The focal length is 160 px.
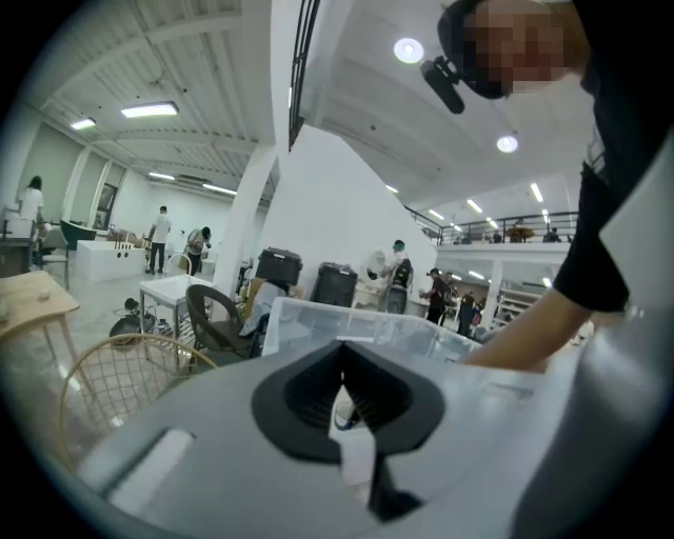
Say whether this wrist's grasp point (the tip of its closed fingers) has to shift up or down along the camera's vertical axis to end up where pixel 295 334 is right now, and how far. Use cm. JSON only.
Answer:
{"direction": "down", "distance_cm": 17.9}

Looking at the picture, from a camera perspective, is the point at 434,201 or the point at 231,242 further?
the point at 434,201

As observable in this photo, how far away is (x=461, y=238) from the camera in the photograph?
5.22 metres

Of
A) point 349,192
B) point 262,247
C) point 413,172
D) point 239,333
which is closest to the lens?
point 239,333

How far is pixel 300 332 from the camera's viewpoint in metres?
0.48

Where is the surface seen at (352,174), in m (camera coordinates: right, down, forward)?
(0.278, -1.778, 2.973)

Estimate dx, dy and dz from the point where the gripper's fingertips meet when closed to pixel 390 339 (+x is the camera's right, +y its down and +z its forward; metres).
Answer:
(0.203, 0.264, 0.484)

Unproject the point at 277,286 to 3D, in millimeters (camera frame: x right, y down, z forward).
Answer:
(-599, 245, 1494)

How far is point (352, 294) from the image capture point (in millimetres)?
2317

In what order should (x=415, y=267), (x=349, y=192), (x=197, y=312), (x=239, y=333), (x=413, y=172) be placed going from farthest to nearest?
(x=413, y=172) > (x=415, y=267) > (x=349, y=192) > (x=239, y=333) > (x=197, y=312)

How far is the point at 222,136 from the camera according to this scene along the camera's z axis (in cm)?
180.3

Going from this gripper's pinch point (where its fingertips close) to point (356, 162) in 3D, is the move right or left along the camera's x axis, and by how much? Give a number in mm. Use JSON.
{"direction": "right", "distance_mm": 367}

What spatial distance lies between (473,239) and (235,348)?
715.1 centimetres

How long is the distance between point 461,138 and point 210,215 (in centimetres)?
854.6

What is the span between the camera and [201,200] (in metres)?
3.99

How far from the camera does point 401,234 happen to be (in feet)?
11.22

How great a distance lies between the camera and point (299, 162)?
8.704 ft

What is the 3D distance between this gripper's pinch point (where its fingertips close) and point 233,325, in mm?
1362

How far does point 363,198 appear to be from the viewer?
308.1 cm

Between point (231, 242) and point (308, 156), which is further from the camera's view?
point (308, 156)

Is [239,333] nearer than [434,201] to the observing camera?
Yes

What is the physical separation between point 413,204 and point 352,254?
21.133 feet

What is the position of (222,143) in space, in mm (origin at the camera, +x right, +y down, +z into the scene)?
(-1826, -1872, 1825)

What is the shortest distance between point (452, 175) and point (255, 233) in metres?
7.82

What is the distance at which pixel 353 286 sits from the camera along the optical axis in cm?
231.0

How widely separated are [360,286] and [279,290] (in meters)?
1.77

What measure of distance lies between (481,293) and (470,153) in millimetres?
5694
